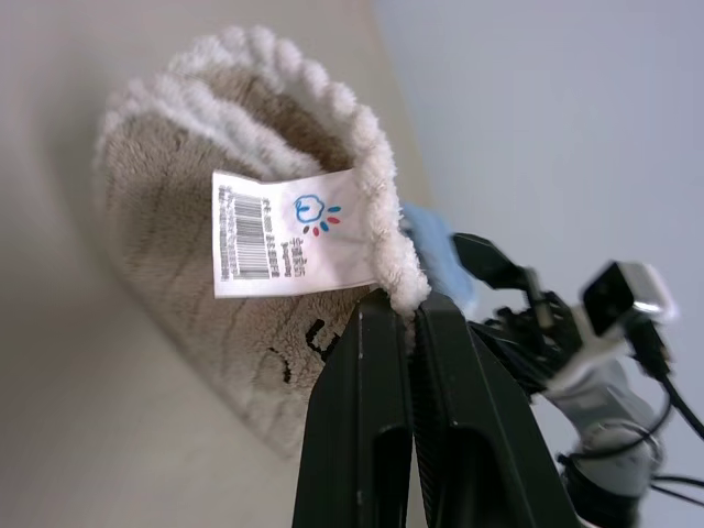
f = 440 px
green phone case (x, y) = No green phone case in view.
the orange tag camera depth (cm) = Not in the image.
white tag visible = YES.
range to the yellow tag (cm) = No yellow tag in view.
